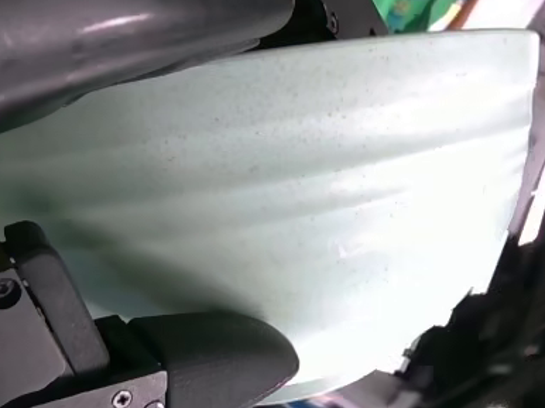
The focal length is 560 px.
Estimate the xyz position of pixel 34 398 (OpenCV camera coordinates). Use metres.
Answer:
(-0.029, 0.023, 0.070)

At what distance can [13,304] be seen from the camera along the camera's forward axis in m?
0.067

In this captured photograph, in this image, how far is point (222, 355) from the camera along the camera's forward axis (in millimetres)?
84

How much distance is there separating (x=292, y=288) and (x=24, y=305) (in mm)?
45

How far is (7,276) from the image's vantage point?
0.065m

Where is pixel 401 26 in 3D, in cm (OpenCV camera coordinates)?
(22.7, -31.3, 95.3)

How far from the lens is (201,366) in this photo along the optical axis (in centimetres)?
8.2

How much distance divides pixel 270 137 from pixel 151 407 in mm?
41

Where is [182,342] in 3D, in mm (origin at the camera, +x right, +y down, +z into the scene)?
(-13, 20, 82)

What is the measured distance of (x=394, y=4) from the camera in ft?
2.776

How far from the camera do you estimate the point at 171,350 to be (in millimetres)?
80

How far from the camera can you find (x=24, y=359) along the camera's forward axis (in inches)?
2.69

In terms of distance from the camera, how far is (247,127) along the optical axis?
0.079 meters

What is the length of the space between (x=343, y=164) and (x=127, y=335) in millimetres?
40

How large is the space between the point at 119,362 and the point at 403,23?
3.160 ft

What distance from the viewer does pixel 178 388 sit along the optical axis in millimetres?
80
